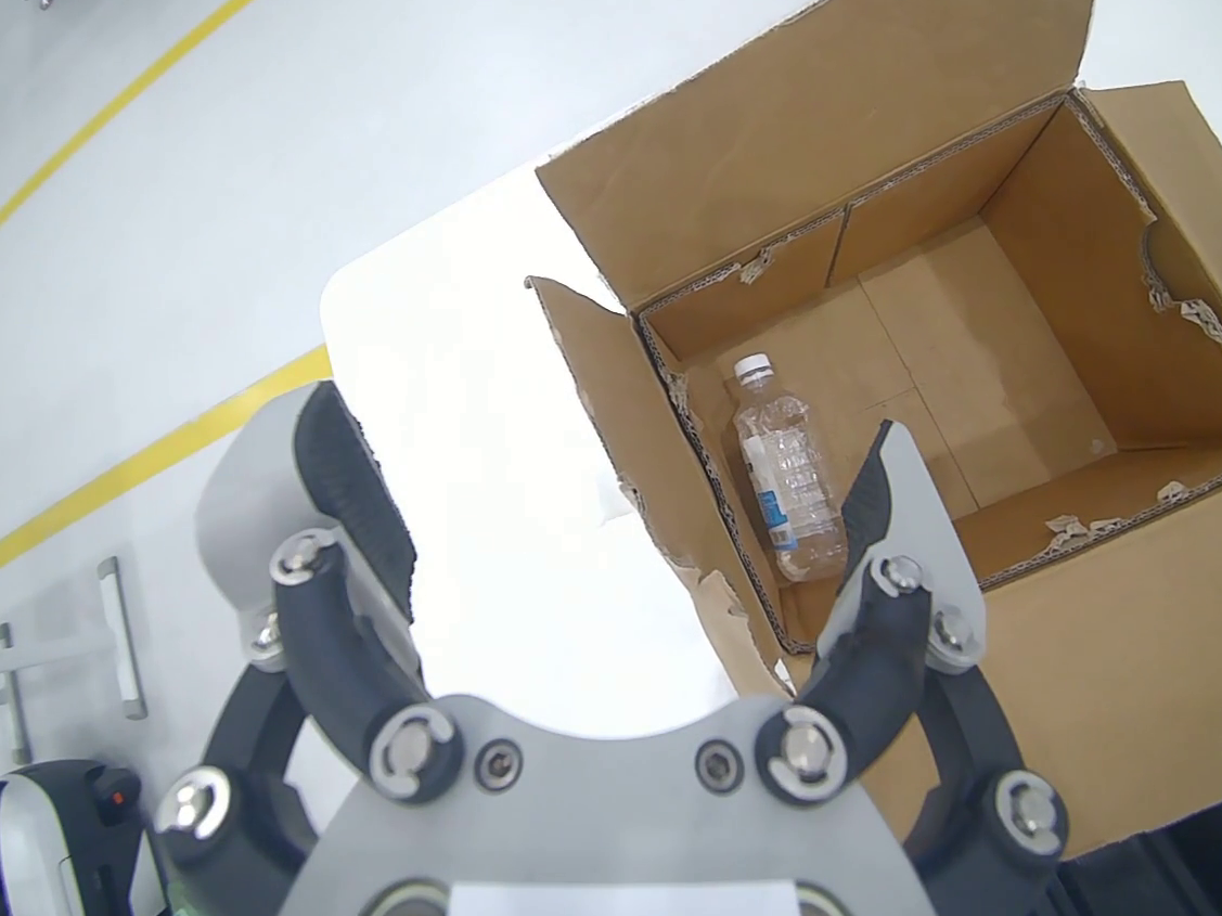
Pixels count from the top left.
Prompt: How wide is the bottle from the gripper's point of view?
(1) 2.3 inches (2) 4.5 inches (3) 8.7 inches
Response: (1) 2.3 inches

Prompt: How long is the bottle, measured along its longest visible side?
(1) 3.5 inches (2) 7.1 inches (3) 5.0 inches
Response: (2) 7.1 inches

